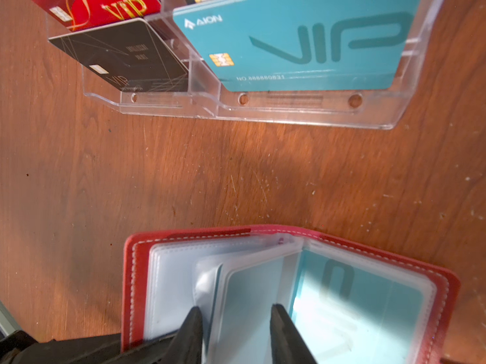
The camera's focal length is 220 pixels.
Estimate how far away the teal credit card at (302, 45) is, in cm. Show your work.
Physical size ≈ 8.5 cm
Edge pixels: (193, 45), (404, 45)
Size in pixels = 404 - 193 = 211 px
Distance = focal length · physical size / size in pixels = 220 · 8.5 / 211 = 8.9 cm
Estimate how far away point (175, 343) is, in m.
0.071
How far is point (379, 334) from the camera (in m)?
0.094
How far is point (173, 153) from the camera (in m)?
0.167
